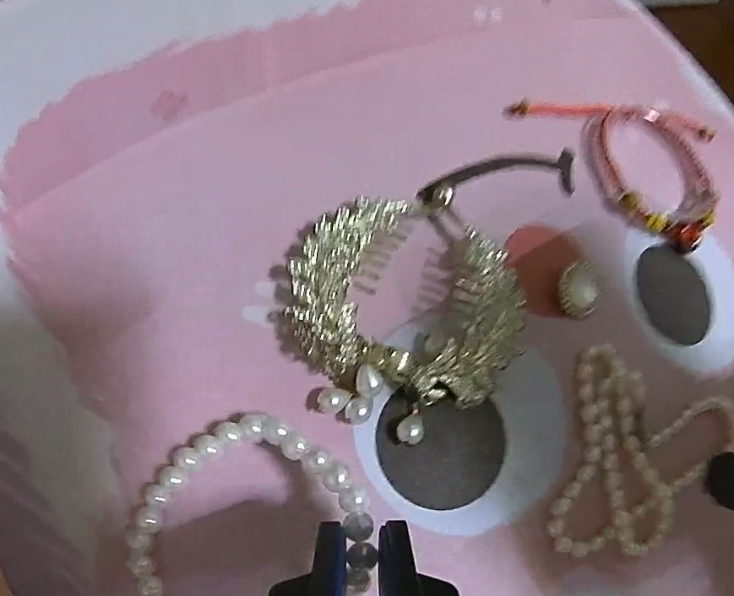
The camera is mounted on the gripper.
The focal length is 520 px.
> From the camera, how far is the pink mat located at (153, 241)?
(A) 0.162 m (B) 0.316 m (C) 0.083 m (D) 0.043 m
A
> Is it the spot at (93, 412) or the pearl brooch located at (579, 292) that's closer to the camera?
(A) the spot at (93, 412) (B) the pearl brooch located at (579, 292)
A
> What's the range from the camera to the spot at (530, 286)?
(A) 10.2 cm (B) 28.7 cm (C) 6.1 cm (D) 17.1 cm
D
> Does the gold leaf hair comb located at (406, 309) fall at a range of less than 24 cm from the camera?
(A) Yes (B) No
A
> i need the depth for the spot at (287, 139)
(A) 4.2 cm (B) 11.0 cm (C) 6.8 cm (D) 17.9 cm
D
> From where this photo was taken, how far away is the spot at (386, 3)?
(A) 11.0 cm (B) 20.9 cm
B
